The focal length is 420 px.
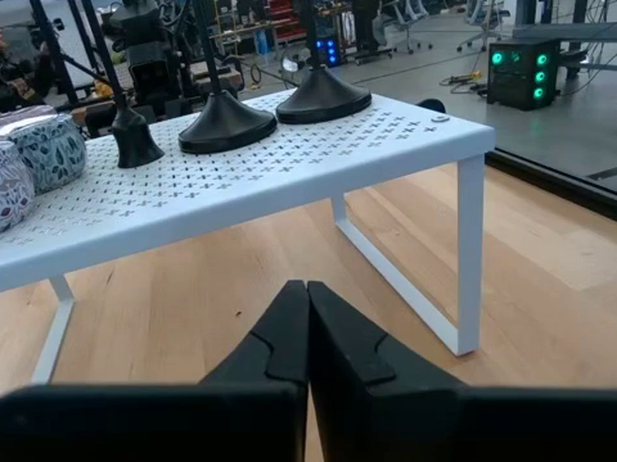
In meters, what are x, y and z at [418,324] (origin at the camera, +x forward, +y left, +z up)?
(0.320, -0.081, -0.069)

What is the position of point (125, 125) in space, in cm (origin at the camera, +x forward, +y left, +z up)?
(25.6, 11.7, 6.8)

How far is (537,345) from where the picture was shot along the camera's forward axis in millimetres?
288

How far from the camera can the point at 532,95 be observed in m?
3.214

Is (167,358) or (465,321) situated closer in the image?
(465,321)

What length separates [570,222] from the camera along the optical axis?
0.410 m

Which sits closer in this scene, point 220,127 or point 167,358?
point 220,127

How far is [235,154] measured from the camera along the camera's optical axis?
246 millimetres

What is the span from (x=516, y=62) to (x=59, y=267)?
3.710m

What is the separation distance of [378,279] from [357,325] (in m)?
0.300

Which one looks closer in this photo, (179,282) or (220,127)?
(220,127)

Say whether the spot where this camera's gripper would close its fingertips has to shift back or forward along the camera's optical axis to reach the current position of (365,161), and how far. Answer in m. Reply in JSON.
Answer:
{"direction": "forward", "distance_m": 0.092}

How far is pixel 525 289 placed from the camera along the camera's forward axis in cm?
33.7

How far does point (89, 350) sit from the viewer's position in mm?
343

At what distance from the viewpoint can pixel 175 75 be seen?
19.98 inches

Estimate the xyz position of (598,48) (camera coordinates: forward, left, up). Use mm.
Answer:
(3467, -2262, 1438)

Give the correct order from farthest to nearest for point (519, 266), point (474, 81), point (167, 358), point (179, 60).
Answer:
point (474, 81) → point (179, 60) → point (519, 266) → point (167, 358)

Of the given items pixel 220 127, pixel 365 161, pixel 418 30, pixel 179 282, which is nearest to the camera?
pixel 365 161

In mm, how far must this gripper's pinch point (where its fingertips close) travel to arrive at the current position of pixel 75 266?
120

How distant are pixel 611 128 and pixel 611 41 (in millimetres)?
681

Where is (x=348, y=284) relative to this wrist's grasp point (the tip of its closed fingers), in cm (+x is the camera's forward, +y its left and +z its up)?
(26.5, -3.5, -2.9)

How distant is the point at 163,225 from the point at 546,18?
441.6cm

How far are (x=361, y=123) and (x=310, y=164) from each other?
6.6cm

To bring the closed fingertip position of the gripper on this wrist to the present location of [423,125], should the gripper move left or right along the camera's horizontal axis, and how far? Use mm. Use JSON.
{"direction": "right", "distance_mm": 62}

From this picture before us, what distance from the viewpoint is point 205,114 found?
10.83 inches

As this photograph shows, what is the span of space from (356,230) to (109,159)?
10.18 inches

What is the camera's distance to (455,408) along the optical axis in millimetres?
38
